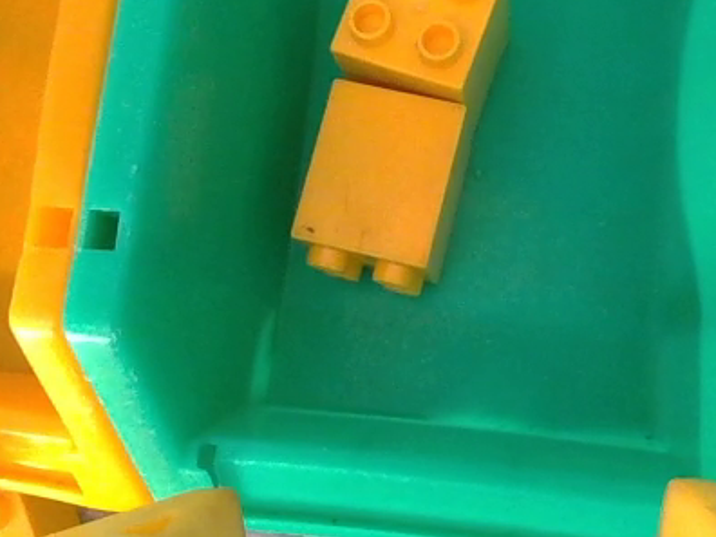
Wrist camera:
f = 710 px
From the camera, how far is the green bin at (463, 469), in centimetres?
The depth is 13.8 centimetres.
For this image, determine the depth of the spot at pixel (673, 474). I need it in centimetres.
About 13.2 centimetres from the camera.
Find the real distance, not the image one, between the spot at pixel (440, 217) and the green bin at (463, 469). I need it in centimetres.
About 5.4 centimetres.
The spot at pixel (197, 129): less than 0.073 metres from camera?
no
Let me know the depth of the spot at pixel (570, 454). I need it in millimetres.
It's 138 millimetres away.
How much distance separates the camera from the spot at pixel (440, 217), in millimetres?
It's 156 millimetres away.
